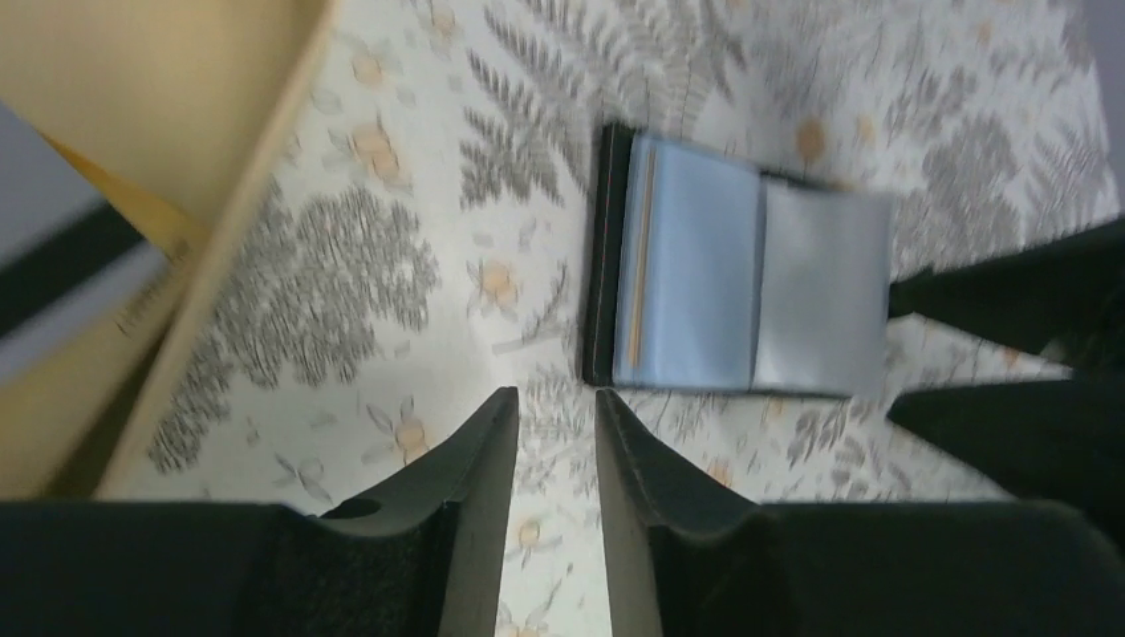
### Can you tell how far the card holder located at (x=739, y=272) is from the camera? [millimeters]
Roughly 239 millimeters from the viewpoint.

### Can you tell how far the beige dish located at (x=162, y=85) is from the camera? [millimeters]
Roughly 153 millimeters from the viewpoint.

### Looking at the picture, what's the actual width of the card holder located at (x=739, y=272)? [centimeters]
My estimate is 9.5 centimeters.

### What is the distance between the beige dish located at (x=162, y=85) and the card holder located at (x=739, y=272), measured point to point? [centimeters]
Looks like 20.6 centimeters.

